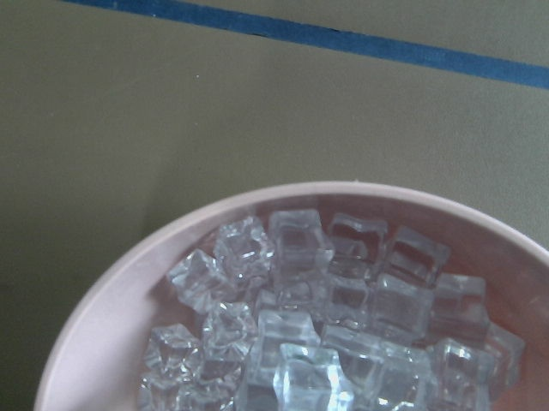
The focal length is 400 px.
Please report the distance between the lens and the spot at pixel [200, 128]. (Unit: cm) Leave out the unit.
21.3
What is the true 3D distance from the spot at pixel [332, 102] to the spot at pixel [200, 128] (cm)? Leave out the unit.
7.1
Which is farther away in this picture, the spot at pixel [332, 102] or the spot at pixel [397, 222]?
spot at pixel [332, 102]
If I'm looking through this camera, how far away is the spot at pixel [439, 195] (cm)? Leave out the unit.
20.6
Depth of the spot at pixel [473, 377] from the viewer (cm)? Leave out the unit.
15.5
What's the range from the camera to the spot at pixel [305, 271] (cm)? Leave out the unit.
16.3
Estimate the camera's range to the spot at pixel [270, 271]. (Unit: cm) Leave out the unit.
16.3
